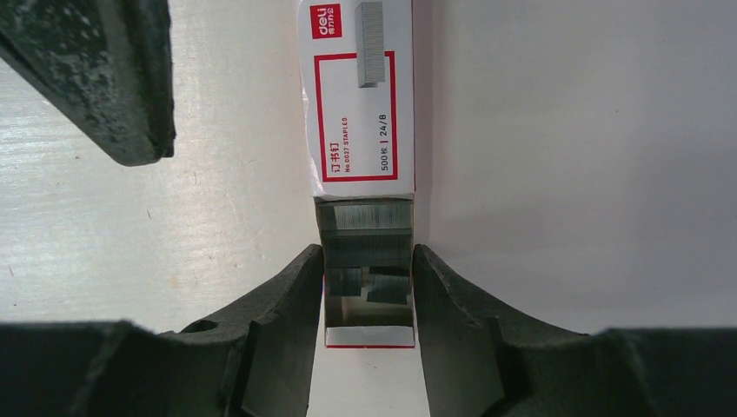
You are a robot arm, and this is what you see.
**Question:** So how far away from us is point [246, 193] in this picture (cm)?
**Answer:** 14.8 centimetres

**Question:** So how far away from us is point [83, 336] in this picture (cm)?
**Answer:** 3.3 centimetres

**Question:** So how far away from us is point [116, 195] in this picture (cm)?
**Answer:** 15.1 centimetres

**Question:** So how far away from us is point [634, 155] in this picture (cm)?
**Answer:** 13.9 centimetres

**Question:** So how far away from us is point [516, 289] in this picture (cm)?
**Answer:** 15.5 centimetres

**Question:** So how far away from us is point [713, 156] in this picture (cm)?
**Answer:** 13.8 centimetres

